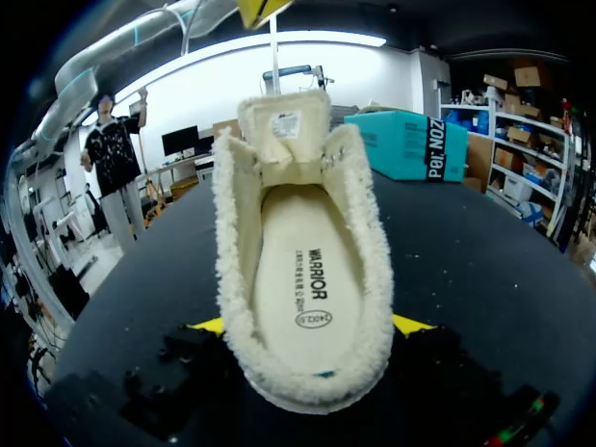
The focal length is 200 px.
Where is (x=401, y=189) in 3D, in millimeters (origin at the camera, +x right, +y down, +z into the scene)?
(188, -66, 331)

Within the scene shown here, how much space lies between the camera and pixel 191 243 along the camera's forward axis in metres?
0.217

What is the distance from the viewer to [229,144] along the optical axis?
108 mm

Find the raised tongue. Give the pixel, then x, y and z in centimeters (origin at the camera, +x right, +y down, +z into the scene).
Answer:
(283, 124), at (-1.3, -8.6, 16.0)

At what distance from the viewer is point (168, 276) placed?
0.163 metres

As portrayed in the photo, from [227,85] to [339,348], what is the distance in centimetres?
364.9

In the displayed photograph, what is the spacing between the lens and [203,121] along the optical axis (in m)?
2.785

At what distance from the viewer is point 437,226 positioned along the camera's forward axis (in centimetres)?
20.2

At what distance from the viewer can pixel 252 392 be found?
70mm

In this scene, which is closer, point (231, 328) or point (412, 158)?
point (231, 328)

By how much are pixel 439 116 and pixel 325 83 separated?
2707 millimetres

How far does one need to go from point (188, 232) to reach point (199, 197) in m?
0.175

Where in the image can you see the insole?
[298,274]

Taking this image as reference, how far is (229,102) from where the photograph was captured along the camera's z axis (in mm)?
2736

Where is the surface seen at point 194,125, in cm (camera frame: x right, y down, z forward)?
(-174.8, -166.0, 277.7)

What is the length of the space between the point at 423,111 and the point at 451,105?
1.998ft

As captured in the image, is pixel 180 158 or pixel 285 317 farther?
pixel 180 158

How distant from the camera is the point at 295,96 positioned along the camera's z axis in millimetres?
151

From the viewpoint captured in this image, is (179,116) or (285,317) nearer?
(285,317)
